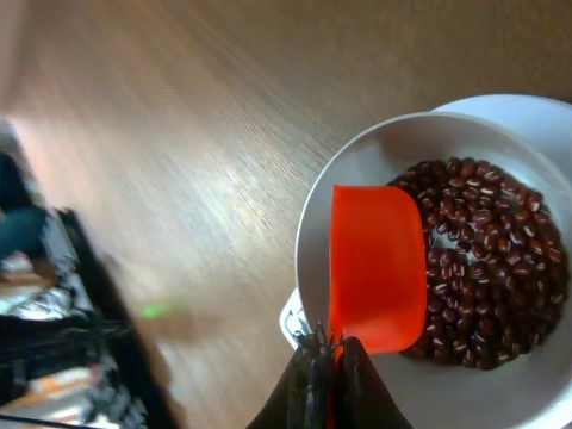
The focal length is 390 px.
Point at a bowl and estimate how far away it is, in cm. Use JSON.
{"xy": [448, 397], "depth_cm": 15.7}
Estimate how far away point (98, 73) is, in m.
0.49
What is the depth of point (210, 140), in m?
0.36
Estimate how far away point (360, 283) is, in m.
0.11
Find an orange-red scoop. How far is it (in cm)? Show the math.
Pixel: (377, 230)
Edges: (330, 268), (424, 269)
Span in pixels = sqrt((424 - 330)**2 + (269 - 268)**2) = 94 px
Physical span ~ 2.7 cm
Distance from the camera = focal length * physical span / span in pixels = 390 * 2.7 / 94 = 11.2 cm
